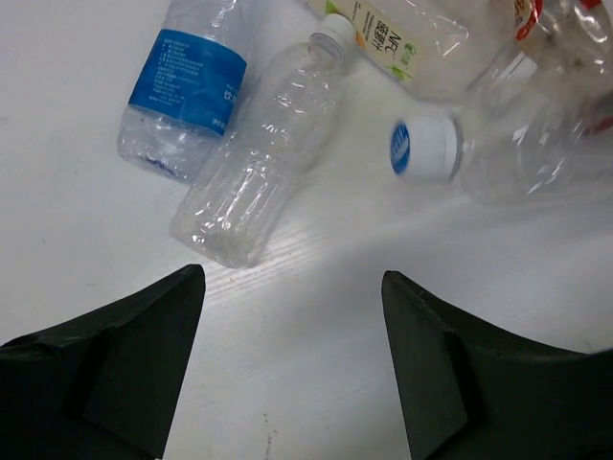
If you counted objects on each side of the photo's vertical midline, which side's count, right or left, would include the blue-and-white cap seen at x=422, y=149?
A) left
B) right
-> B
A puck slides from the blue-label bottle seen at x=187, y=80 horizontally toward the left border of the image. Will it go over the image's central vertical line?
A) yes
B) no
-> B
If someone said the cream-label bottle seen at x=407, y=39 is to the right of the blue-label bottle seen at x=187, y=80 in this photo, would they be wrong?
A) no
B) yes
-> A
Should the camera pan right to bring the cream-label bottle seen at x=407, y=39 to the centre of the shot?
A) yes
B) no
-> A
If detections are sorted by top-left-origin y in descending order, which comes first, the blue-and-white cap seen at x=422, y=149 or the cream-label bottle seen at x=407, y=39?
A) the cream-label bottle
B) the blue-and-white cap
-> B
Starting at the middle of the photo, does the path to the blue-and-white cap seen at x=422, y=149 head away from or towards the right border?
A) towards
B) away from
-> A
